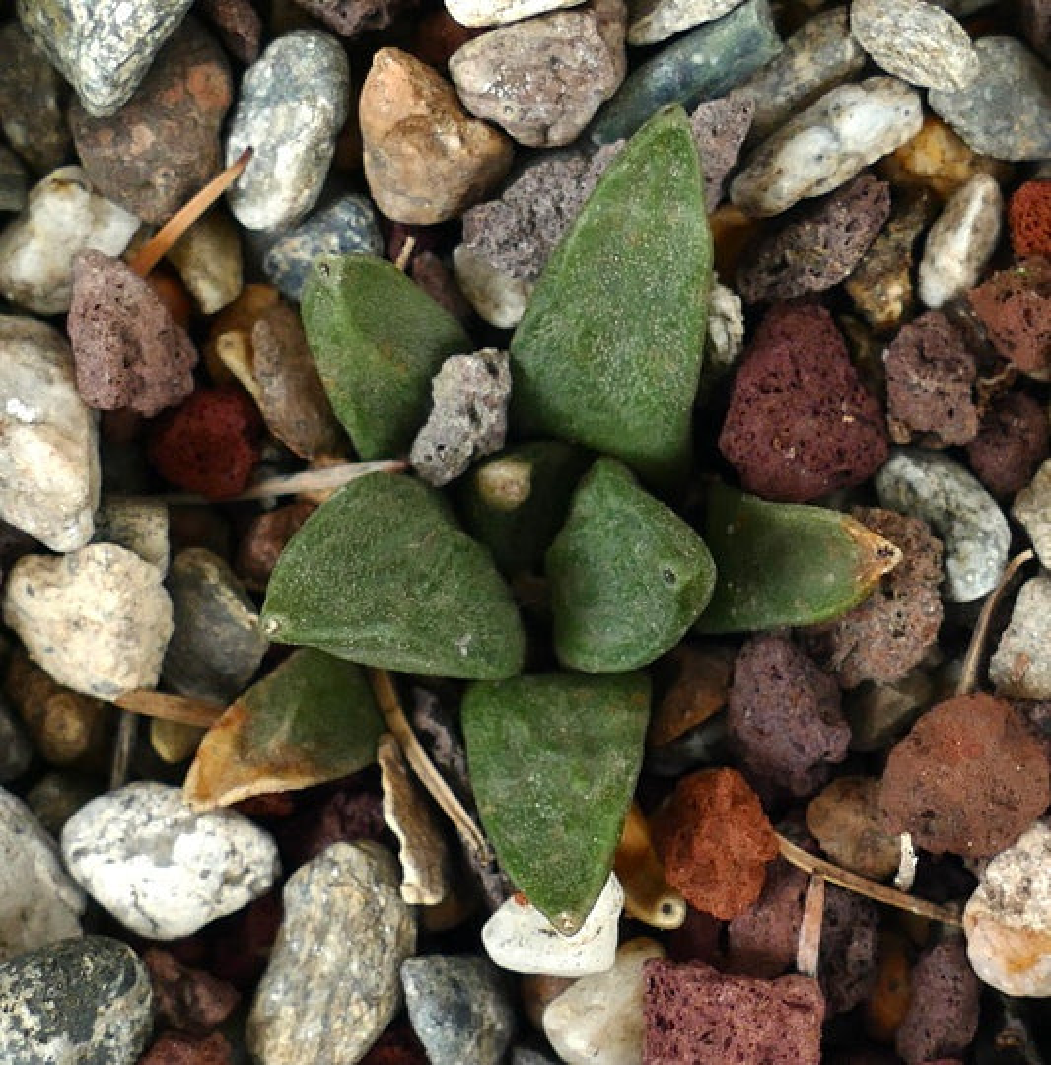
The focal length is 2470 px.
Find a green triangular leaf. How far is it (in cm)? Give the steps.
Location: (626, 312)
Edges: (598, 450), (665, 111)
Size in the image = √((665 - 598)² + (450 - 111)²) = 346 px
True size ≈ 1.6 cm
Distance from the camera = focal length · true size / size in the image = 2470 · 1.6 / 346 = 11.4 cm
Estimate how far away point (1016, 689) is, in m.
0.116
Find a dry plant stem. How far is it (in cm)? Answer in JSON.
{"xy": [864, 884], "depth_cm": 11.6}
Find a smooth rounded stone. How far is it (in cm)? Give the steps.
Location: (166, 858)
Edges: (62, 841), (275, 878)
Size in the image = √((275 - 62)² + (878 - 841)²) = 216 px
True size ≈ 1.0 cm
Distance from the camera = focal length · true size / size in the image = 2470 · 1.0 / 216 = 11.4 cm
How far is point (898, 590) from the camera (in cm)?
11.5
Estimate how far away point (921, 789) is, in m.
0.113
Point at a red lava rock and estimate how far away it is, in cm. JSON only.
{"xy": [801, 411], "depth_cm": 11.3}
